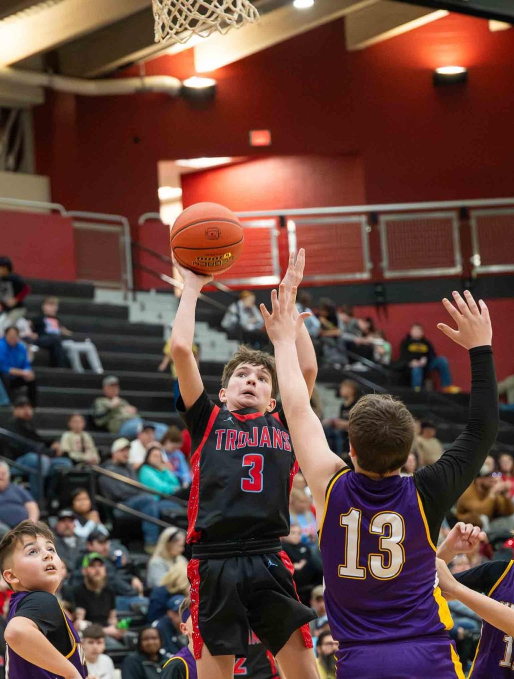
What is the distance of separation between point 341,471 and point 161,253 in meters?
16.6

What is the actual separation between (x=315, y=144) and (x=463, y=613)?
12958mm

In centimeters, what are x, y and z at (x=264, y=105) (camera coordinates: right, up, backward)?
(13, 429, -2197)

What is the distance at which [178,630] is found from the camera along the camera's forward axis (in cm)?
971

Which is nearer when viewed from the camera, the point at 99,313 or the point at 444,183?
the point at 99,313

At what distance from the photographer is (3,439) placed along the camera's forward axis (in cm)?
1279

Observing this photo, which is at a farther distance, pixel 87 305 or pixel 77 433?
pixel 87 305

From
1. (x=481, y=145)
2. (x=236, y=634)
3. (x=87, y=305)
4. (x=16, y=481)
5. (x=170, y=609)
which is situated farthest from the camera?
(x=481, y=145)

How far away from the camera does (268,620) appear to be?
199 inches

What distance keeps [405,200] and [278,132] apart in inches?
103

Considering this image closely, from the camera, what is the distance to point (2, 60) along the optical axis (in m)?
19.7

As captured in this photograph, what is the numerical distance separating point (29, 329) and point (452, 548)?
11.9 metres

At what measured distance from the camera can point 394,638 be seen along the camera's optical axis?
150 inches

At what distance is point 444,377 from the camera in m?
18.7

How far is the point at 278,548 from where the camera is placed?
16.9 feet

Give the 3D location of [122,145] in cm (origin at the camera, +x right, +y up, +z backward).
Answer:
(-243, 350, -2161)

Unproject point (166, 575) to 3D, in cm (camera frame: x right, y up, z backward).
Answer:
(-78, -204, -1038)

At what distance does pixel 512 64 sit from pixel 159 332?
28.5 ft

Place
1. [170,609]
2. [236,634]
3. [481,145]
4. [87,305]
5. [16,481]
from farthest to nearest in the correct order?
[481,145]
[87,305]
[16,481]
[170,609]
[236,634]

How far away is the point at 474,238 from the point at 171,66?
251 inches

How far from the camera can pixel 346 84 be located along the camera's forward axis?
21938 millimetres

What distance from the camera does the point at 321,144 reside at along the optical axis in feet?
71.9
